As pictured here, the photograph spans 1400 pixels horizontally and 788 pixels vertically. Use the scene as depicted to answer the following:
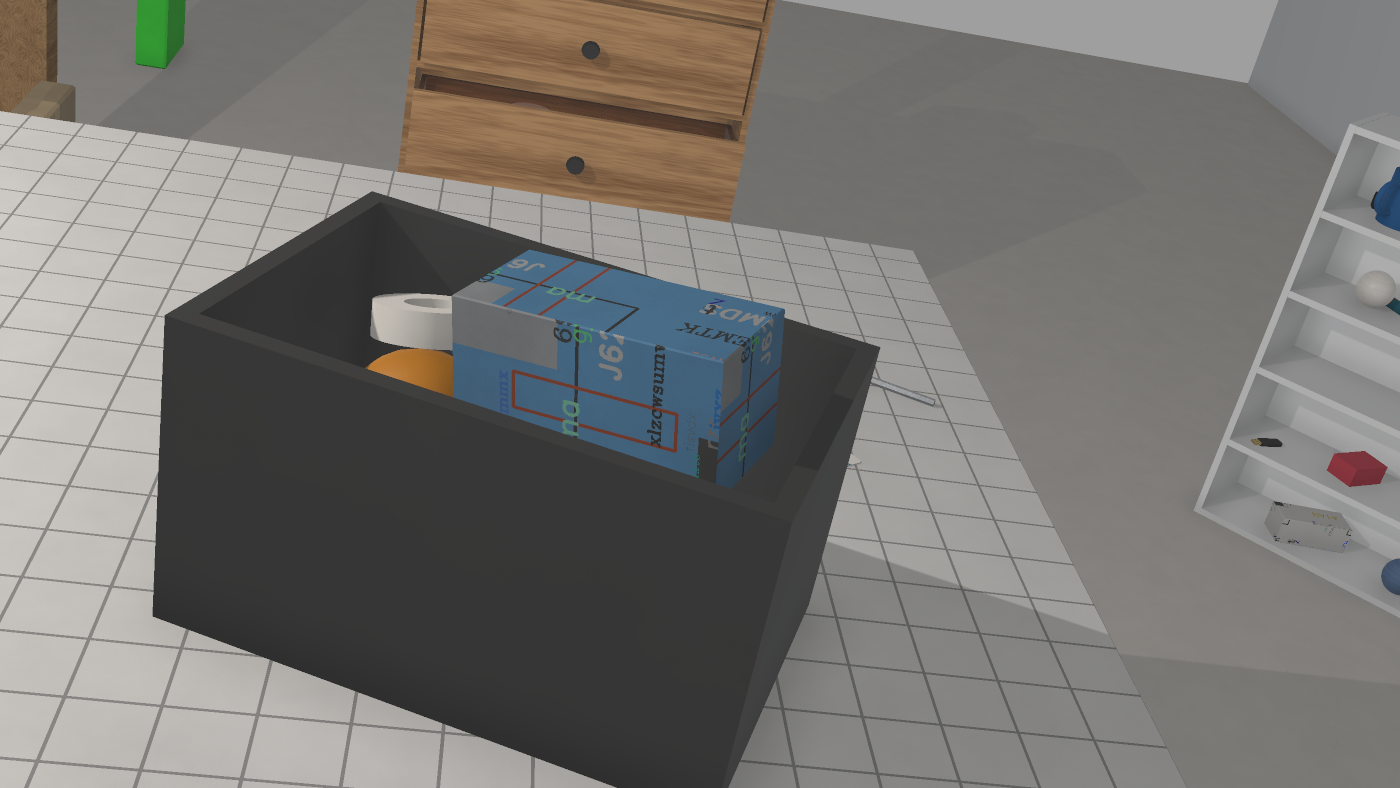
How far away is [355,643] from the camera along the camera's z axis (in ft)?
2.469

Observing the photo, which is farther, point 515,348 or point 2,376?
point 2,376

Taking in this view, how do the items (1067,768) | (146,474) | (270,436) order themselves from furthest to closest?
(146,474), (1067,768), (270,436)

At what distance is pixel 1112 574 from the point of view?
2.326m

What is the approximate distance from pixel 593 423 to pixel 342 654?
17.1 centimetres

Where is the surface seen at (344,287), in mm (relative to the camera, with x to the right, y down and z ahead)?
(-196, -59, 859)

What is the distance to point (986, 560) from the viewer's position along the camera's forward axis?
0.990 meters

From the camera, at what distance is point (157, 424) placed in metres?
0.941

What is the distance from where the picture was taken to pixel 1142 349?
312.3 centimetres

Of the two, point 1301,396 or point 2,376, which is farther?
point 1301,396

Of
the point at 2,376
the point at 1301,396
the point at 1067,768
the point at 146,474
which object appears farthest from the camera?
the point at 1301,396

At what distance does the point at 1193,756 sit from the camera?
197.0cm

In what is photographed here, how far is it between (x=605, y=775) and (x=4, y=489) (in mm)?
377

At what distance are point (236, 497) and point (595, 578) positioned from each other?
181 millimetres

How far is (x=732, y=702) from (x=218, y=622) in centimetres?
26.5

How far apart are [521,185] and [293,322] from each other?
1.565m

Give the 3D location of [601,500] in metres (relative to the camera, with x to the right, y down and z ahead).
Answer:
(-0.043, 0.046, 0.679)

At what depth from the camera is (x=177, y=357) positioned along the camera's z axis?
71.5 cm

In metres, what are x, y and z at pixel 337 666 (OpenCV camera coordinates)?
(-0.177, 0.133, 0.762)

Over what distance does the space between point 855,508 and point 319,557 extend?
1.297 feet

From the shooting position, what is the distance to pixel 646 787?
736 mm

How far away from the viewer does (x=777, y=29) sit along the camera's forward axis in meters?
4.831
